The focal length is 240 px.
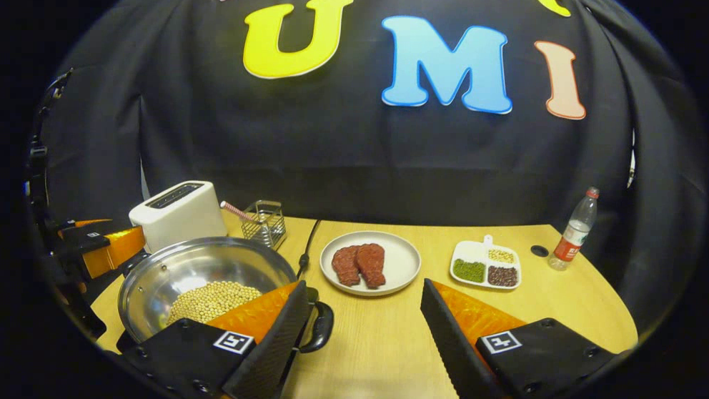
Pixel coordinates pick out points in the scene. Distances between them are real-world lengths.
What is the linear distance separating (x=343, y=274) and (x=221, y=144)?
582mm

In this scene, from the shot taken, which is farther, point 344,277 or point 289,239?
point 289,239

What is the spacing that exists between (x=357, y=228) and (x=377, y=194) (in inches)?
4.65

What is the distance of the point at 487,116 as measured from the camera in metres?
0.496

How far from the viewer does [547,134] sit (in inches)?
18.61

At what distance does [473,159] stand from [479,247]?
26.4 centimetres

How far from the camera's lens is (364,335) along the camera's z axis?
0.302m

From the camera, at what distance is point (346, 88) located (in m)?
0.526

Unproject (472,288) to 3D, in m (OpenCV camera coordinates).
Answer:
(0.228, 0.201, 0.376)

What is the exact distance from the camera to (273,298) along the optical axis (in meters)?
0.120

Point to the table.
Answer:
(551, 313)

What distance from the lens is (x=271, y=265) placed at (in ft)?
0.933

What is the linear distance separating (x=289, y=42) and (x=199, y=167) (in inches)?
21.70

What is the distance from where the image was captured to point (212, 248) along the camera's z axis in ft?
0.997

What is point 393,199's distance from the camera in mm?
627

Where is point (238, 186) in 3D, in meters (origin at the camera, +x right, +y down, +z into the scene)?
(-0.382, -0.043, 0.685)

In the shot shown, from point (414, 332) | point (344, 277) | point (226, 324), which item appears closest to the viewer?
point (226, 324)

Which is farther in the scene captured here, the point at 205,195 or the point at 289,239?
the point at 289,239
